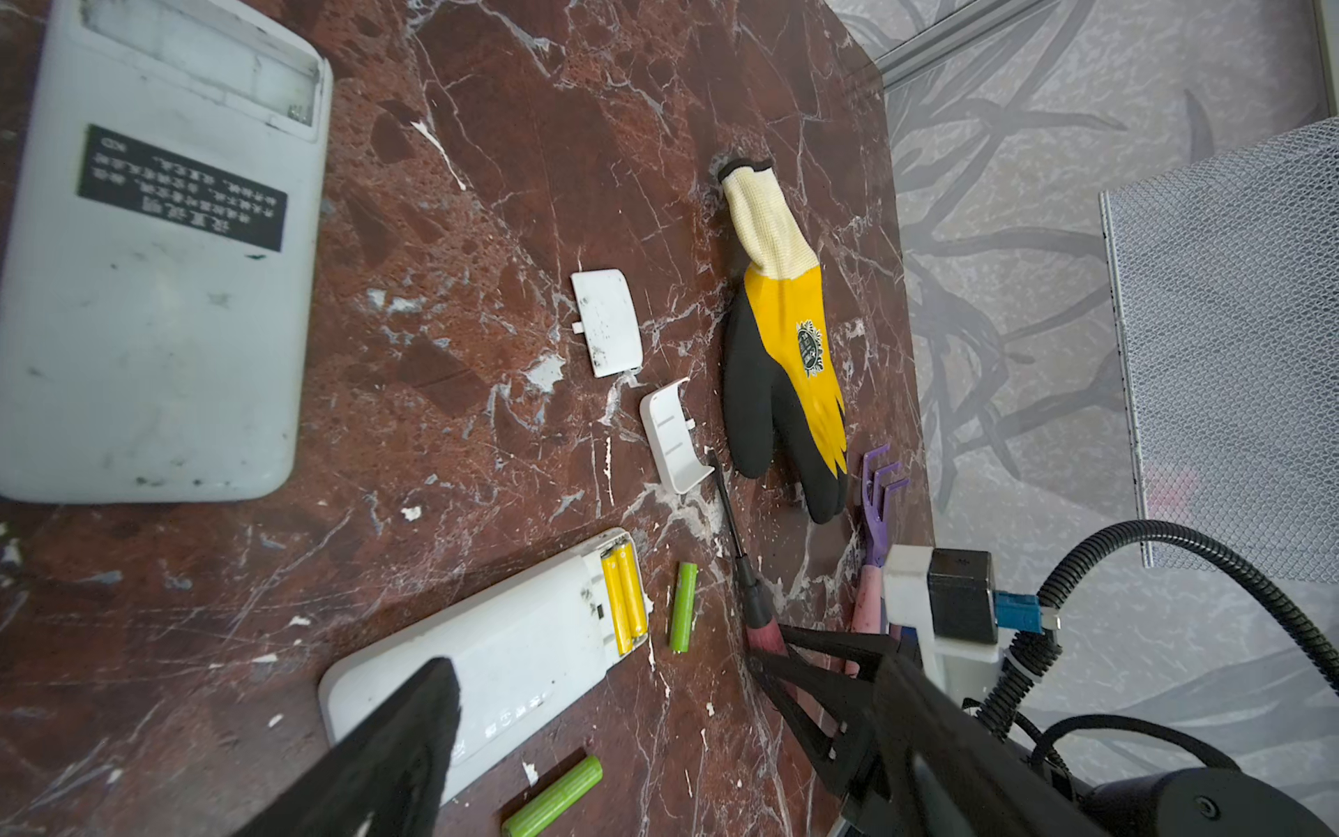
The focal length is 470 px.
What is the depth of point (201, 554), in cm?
13.1
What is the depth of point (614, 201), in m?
0.255
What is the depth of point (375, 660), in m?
0.146
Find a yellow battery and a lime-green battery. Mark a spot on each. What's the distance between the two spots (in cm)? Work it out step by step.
Yellow battery: pixel (625, 556), depth: about 22.3 cm
Lime-green battery: pixel (681, 623), depth: about 25.4 cm
Offset in the image plane: about 5.0 cm
Depth offset = 25.4 - 22.3 = 3.1 cm
Total distance = sqrt(offset in the image plane^2 + depth offset^2) = sqrt(5.0^2 + 3.1^2) = 5.9 cm
